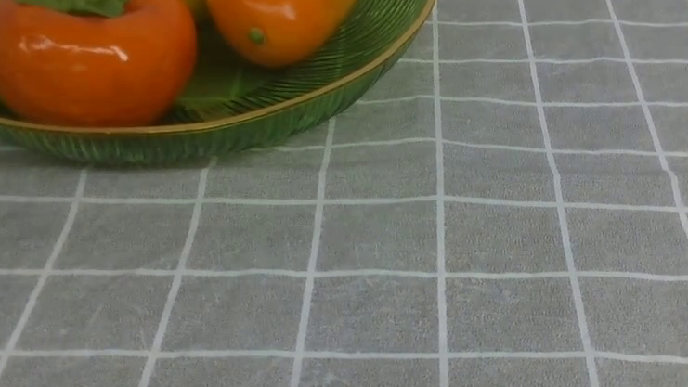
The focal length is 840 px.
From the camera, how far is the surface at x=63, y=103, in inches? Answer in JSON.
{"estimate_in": 13.2}
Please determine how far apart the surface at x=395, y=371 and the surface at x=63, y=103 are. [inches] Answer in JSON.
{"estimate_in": 6.6}
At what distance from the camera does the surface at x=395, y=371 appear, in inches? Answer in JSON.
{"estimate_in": 10.6}
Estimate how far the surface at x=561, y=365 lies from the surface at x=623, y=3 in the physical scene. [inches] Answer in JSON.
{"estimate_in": 10.5}
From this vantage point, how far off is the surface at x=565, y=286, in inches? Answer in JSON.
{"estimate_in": 11.6}
